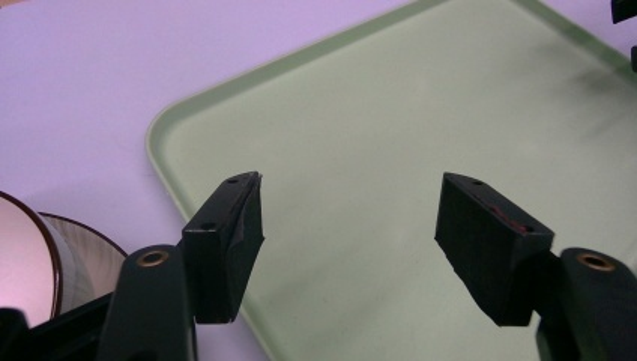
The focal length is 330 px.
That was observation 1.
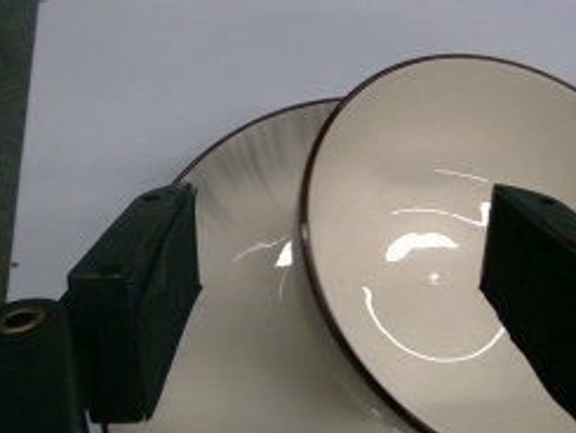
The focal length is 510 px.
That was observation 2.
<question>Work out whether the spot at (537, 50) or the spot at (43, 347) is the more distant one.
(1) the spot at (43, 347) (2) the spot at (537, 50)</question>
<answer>(2)</answer>
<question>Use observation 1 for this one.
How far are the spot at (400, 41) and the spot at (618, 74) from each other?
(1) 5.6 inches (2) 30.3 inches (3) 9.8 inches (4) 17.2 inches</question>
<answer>(3)</answer>
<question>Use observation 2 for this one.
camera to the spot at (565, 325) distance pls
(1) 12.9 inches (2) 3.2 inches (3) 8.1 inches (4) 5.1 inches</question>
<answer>(2)</answer>
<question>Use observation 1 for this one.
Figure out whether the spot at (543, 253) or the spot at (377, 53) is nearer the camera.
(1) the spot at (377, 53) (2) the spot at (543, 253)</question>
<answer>(2)</answer>
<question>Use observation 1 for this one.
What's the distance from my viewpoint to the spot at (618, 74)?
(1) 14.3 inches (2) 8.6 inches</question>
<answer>(1)</answer>
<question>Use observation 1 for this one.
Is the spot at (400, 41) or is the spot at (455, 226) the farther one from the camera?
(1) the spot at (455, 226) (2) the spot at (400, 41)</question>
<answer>(2)</answer>
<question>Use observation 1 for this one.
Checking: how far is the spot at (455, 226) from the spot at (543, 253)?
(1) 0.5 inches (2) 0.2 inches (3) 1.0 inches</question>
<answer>(3)</answer>
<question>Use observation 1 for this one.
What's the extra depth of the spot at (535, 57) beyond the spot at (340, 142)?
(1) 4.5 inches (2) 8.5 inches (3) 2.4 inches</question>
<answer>(3)</answer>
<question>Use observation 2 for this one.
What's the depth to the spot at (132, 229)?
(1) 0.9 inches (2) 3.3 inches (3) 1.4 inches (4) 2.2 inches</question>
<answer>(2)</answer>
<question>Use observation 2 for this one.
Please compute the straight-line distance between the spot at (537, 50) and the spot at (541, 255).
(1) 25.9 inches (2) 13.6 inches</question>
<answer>(2)</answer>
